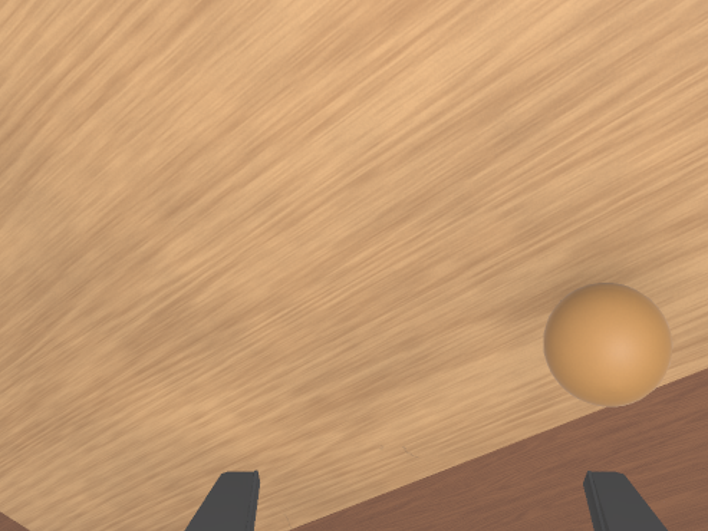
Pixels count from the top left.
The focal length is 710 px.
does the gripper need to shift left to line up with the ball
No
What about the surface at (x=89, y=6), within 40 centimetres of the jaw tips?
Yes
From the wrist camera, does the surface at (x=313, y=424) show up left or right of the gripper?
left
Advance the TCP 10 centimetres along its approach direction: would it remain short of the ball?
No
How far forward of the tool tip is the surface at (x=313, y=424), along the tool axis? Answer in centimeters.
11.8
